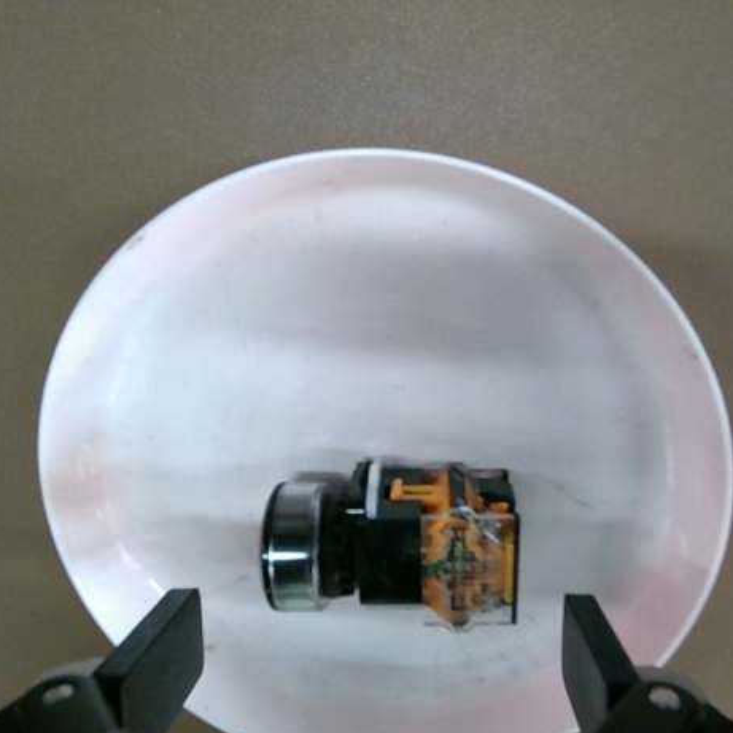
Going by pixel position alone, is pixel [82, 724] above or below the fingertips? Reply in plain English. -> In the photo, pixel [82, 724] is below the fingertips.
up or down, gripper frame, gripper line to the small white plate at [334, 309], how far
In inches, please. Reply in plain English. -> The vertical component of the small white plate's offset from the gripper axis, in the wrist image, is 3.1 inches up.
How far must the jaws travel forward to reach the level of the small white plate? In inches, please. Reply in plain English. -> Only counting the approach direction, the small white plate is forward of the fingertip plane by 0.4 inches.
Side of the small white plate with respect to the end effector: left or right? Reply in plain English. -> To line up with the small white plate, the gripper must shift left.
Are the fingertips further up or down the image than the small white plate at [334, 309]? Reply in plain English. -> In the image, the fingertips appear further down.
